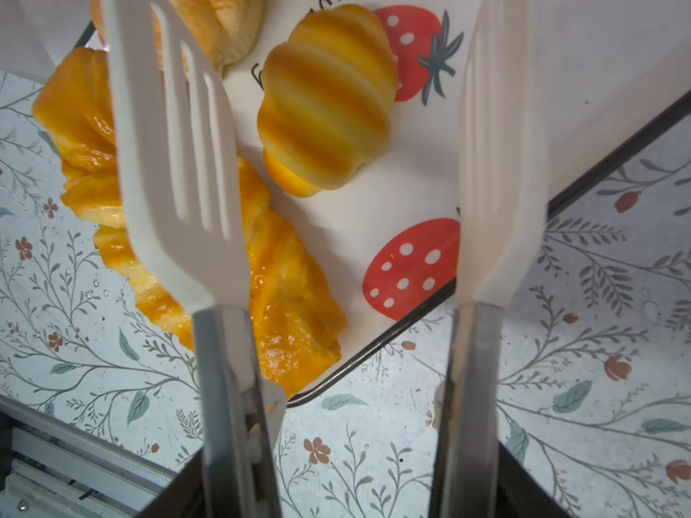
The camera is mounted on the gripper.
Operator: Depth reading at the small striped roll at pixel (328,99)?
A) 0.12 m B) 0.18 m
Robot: A
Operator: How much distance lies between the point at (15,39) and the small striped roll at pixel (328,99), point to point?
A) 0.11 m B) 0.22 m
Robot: B
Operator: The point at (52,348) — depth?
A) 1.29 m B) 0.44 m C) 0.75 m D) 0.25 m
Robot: D
